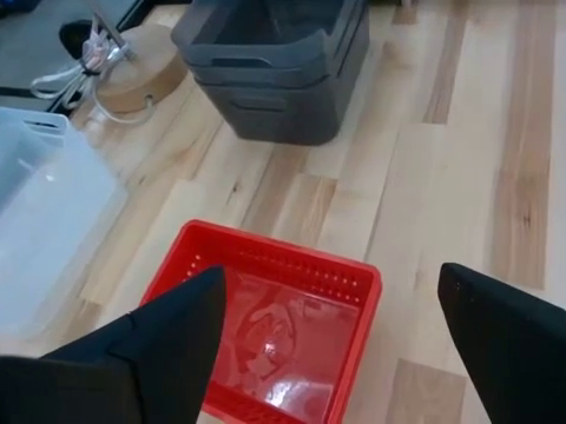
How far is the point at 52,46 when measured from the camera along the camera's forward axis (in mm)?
2545

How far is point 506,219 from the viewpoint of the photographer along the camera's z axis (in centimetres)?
30.5

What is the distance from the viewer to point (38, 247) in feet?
1.126

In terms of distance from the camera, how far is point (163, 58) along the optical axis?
0.506 metres

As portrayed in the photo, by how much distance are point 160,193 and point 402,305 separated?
0.276m

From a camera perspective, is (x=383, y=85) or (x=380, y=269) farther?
(x=383, y=85)

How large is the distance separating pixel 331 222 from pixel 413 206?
7.3 centimetres

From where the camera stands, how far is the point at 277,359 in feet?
0.960

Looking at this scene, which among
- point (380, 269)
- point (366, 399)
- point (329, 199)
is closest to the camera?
point (366, 399)

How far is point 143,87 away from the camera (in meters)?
0.492

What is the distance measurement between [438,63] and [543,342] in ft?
1.370

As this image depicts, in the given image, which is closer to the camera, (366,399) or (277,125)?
(366,399)

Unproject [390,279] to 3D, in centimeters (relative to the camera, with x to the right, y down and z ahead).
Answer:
(8.7, 5.5, 30.5)

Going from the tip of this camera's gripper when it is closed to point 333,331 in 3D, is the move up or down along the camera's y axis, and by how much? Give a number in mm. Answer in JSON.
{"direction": "down", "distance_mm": 72}

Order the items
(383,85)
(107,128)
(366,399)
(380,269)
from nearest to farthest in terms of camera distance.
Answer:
(366,399) < (380,269) < (383,85) < (107,128)

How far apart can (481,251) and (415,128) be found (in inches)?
5.59

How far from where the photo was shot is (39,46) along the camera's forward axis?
2.589m

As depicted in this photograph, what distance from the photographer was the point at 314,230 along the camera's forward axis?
34.7 cm

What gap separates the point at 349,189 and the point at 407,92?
0.444 feet

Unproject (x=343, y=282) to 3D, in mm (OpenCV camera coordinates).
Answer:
(43, 50, 269)

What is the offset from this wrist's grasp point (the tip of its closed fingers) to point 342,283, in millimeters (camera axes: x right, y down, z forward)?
(29, 31, 163)

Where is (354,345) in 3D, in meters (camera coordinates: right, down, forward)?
(0.042, 0.078, 0.221)

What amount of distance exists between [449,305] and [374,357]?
0.199 m

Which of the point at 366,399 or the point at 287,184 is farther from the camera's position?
the point at 287,184

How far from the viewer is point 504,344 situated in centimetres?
7.6

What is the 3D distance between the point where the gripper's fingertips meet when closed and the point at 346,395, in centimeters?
13.0

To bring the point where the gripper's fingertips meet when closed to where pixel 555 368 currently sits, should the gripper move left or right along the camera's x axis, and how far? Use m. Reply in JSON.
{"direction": "right", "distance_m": 0.032}
